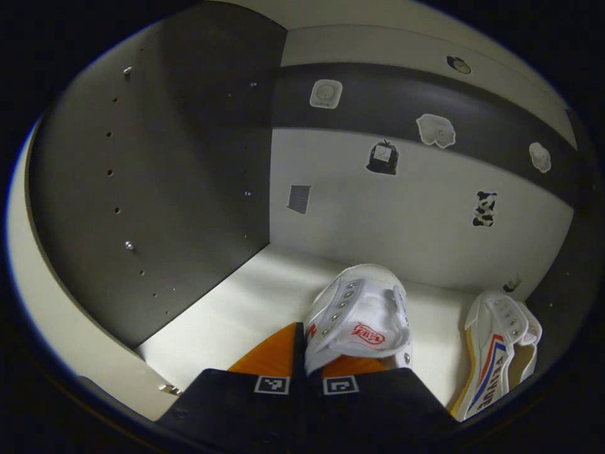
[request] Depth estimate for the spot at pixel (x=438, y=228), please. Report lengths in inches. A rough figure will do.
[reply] ~8in
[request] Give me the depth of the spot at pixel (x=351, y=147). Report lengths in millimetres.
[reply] ~217mm
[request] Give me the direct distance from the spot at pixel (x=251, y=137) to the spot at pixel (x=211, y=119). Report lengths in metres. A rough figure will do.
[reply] ~0.07m
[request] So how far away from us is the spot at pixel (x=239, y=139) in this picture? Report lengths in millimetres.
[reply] ~200mm
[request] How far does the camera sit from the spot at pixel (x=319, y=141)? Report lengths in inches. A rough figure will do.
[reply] ~9in
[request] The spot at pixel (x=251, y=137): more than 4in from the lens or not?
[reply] yes
